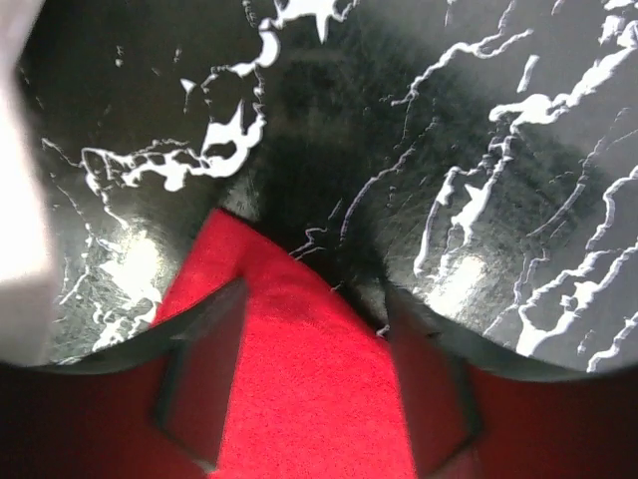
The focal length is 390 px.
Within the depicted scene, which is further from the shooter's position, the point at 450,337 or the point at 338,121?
the point at 338,121

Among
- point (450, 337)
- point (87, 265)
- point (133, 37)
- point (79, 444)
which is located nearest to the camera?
point (79, 444)

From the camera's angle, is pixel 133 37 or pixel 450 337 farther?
pixel 133 37

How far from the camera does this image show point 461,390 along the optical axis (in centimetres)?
7.2

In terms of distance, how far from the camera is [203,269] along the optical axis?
0.150 meters

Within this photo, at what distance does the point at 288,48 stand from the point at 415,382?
109mm

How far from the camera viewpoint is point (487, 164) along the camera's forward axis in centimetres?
14.0

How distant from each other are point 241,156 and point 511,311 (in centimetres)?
12.6

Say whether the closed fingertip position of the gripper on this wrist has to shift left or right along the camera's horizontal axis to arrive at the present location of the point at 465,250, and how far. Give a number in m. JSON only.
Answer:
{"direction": "right", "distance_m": 0.059}

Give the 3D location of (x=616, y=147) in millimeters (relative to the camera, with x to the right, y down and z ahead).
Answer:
(108, -35, 140)

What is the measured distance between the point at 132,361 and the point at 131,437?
0.60 inches

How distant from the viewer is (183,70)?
0.412ft

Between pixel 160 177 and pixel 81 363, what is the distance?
0.082m

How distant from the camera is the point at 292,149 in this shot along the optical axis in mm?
136

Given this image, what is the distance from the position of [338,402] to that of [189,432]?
0.100 meters

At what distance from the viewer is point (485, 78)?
0.427 ft

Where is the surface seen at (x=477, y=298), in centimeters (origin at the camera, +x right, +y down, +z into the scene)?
(6.5, 2.3, 16.0)

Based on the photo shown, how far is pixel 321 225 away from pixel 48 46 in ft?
0.346

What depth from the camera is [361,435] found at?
18.1 centimetres

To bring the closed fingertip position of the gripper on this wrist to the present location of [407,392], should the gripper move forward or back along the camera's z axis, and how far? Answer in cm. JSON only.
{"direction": "back", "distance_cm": 3.5}

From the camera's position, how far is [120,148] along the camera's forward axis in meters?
0.133

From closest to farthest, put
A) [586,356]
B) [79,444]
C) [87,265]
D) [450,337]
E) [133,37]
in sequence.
[79,444]
[450,337]
[133,37]
[87,265]
[586,356]

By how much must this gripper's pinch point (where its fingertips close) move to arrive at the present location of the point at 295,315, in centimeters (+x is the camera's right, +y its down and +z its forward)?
(-0.8, 1.0, 0.8)

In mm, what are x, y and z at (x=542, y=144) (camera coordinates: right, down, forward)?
(80, -36, 139)

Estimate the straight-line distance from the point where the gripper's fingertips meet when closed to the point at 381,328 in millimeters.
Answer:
35

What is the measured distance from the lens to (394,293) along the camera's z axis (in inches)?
5.39

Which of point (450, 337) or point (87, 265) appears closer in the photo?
point (450, 337)
